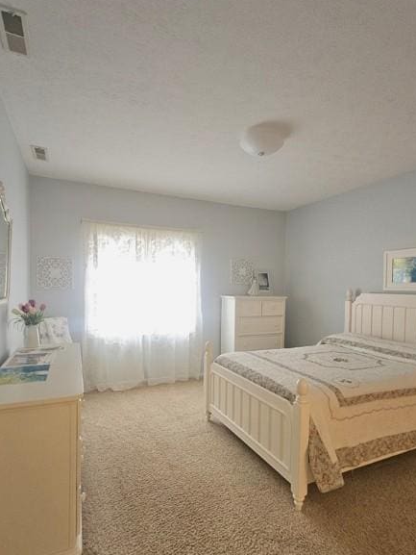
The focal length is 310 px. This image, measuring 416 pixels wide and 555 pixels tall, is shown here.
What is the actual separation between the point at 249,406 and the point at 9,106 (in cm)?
277

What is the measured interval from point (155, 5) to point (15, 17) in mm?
662

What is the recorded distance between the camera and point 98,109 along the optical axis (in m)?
2.26

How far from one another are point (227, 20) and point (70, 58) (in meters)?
0.87

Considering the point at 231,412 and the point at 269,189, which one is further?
the point at 269,189

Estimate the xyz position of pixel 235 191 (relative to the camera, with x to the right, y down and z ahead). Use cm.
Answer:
(36, -108, 406)

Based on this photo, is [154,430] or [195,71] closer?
[195,71]

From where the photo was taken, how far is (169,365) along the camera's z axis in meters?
4.17

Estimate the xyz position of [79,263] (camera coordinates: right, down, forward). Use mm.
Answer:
(-1561, -153, 3792)

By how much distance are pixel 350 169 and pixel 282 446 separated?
2.77 metres

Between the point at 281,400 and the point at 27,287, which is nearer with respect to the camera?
the point at 281,400

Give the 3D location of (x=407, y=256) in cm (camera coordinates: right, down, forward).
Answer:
(208, -20, 319)

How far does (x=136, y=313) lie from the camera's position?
401 cm

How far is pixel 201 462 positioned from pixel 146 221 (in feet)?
9.69

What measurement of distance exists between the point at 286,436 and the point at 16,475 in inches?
58.5

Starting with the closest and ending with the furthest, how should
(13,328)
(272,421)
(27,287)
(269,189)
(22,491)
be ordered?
(22,491) → (272,421) → (13,328) → (27,287) → (269,189)

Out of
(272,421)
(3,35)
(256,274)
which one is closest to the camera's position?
(3,35)

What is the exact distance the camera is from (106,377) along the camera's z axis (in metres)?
3.82

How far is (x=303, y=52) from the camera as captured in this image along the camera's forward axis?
170cm

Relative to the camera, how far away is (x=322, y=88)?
6.51 feet

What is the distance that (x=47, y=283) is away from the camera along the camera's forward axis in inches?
143

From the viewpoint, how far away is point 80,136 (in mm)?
2677

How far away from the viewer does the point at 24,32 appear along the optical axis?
161 cm
